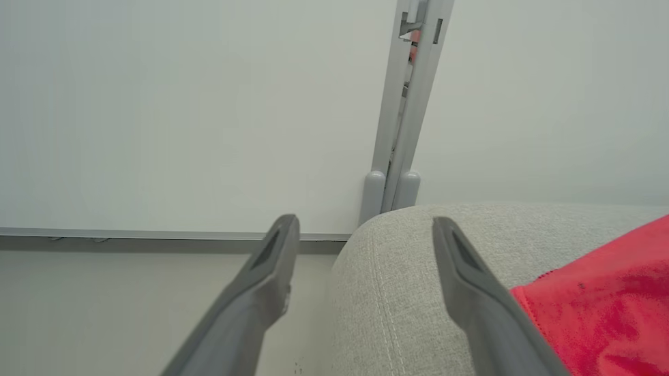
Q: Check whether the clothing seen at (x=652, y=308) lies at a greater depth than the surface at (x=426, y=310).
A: No.
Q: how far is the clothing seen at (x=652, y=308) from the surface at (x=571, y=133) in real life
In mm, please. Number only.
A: 554
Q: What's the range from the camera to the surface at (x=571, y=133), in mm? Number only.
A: 594
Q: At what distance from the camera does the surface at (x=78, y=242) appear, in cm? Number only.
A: 72.6
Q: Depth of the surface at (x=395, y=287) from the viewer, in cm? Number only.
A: 27.5
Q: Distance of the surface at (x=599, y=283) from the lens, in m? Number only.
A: 0.160
